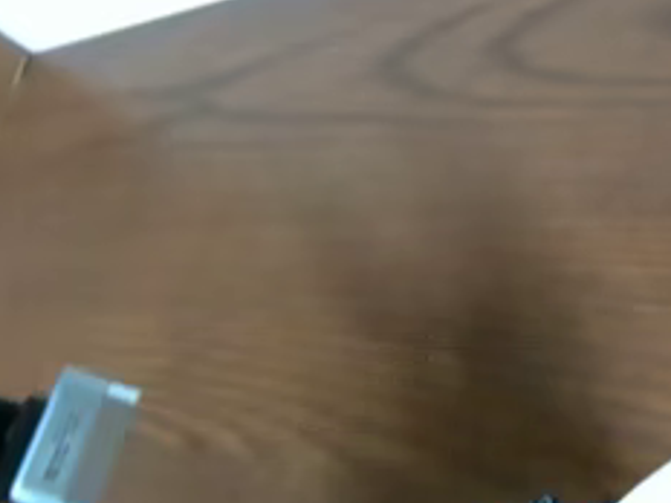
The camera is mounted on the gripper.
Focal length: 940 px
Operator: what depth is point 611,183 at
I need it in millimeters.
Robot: ~432 millimeters
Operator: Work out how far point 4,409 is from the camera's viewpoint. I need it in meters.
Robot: ~0.310 meters
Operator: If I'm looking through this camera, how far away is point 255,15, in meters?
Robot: ~0.730 meters
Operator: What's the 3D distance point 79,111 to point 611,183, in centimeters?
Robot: ~55.2 centimeters
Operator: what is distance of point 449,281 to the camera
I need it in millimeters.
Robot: ~477 millimeters
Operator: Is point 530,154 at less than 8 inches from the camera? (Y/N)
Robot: N
